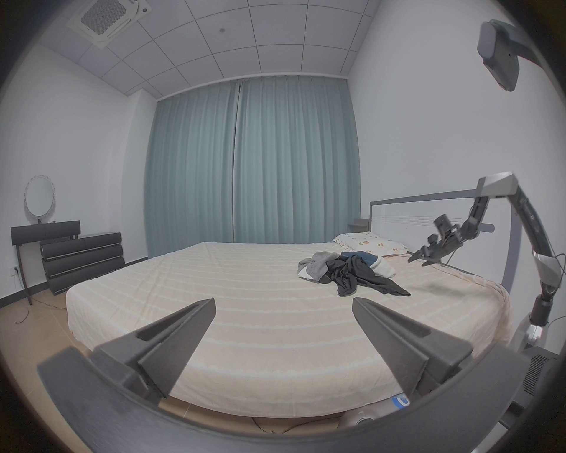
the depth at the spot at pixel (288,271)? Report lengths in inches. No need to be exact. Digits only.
33

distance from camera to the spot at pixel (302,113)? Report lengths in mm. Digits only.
1818

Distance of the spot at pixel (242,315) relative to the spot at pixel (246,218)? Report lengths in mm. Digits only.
1594

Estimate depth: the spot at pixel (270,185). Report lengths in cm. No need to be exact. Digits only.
191

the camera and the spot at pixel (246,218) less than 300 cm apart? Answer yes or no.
yes

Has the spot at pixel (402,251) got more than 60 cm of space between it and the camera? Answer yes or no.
yes

